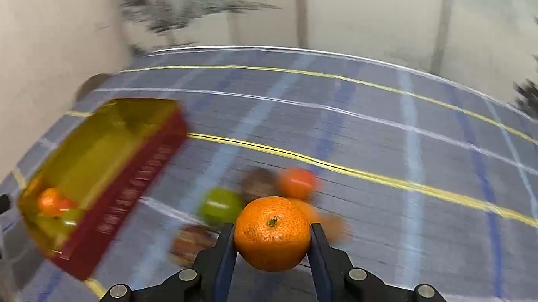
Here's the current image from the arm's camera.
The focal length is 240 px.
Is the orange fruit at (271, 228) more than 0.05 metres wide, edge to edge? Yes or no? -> no
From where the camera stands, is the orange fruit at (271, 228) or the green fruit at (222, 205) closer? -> orange fruit
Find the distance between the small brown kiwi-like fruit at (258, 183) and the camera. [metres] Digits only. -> 0.200
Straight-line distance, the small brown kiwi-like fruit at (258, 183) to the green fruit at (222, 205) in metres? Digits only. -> 0.037
